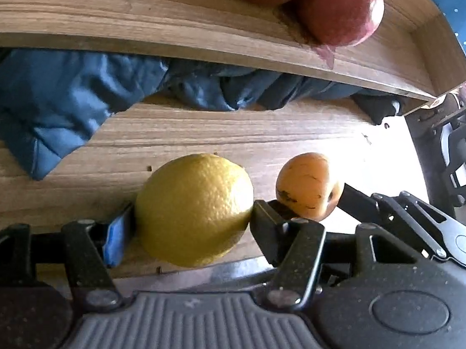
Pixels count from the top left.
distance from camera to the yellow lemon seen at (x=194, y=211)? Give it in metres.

0.121 metres

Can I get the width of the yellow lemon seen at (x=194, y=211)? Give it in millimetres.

50 millimetres

